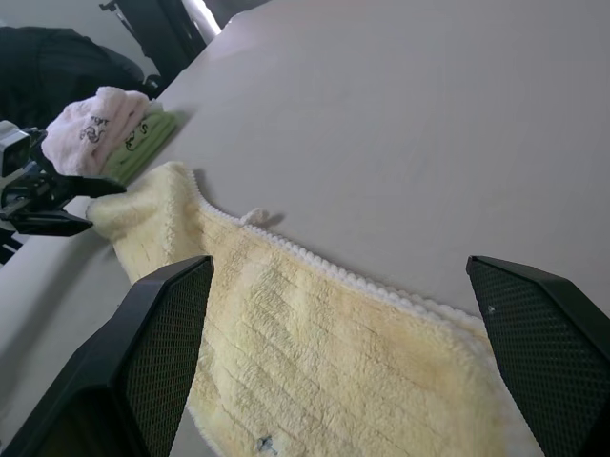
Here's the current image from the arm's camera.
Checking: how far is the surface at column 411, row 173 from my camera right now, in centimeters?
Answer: approx. 24.4cm
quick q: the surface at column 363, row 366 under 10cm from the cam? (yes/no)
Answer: no
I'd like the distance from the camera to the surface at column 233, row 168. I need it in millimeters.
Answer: approx. 366mm
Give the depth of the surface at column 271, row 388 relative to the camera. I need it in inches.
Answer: approx. 7.5in
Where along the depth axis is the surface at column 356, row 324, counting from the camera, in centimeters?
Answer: approx. 19.4cm
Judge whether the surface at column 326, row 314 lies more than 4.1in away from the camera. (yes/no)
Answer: yes
